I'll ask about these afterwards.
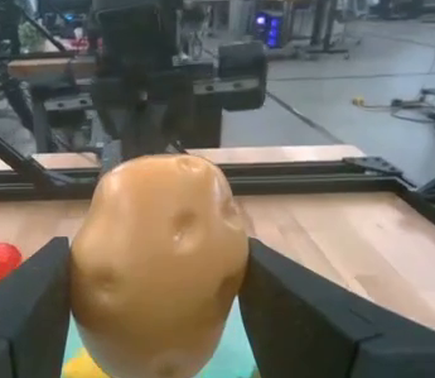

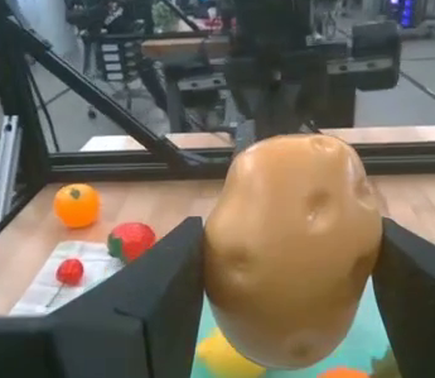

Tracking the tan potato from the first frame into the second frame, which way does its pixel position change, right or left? Right
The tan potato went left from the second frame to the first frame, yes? Yes
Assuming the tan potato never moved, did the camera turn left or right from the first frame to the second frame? Left
